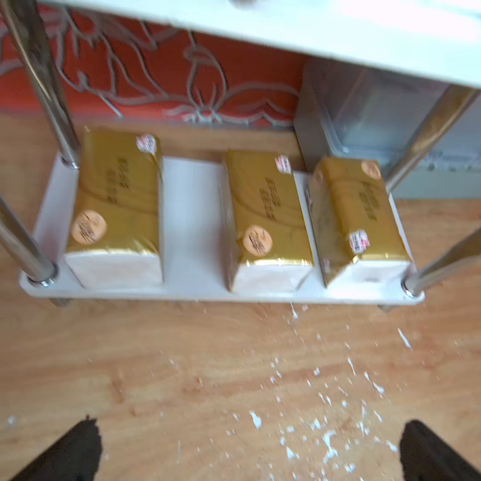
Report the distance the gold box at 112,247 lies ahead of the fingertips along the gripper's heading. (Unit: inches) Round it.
8 inches.
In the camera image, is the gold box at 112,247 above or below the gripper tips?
Above.
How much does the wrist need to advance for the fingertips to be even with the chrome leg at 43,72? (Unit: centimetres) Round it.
29 centimetres.
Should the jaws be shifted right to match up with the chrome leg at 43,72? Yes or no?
No.
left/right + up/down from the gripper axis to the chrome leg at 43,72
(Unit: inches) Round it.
Left: 8 inches, then up: 4 inches.
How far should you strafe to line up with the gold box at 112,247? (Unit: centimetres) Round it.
Left: 12 centimetres.
